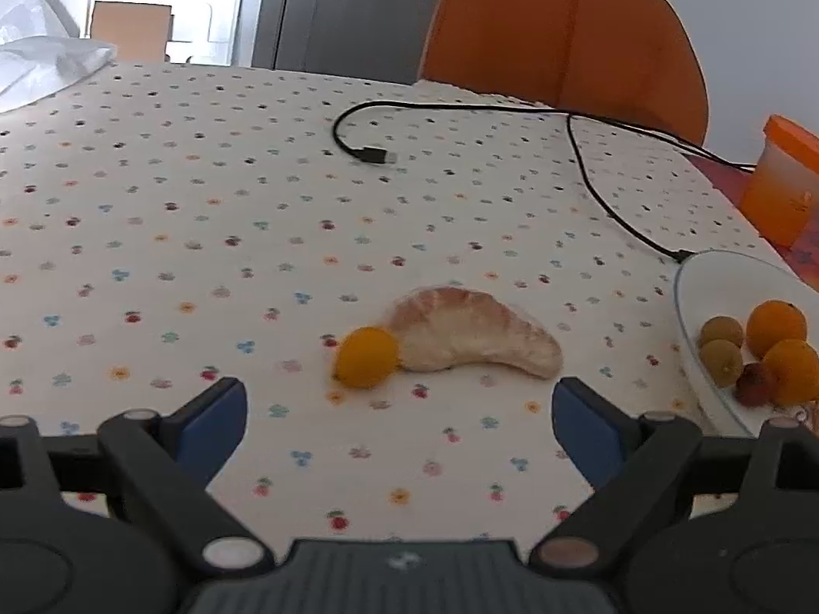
Of the small orange fruit at (x=368, y=356) and the white bag at (x=22, y=71), the larger object in real life is the white bag.
In terms of distance from the viewer, the orange-lidded cup is, compared with the small orange fruit at (x=368, y=356), farther.
For the white bag at (x=22, y=71) to be centred across the width of the image, it must move to the right.
Vertical direction in the photo, the orange-lidded cup to the small orange fruit at (x=368, y=356): down.
Left/right direction to push the orange-lidded cup to the white bag at (x=22, y=71): left.
Left/right direction to push the small orange fruit at (x=368, y=356) to the orange-lidded cup: right.
The answer for where the orange-lidded cup is vertically in the image relative to the white bag at (x=22, y=71) is down.
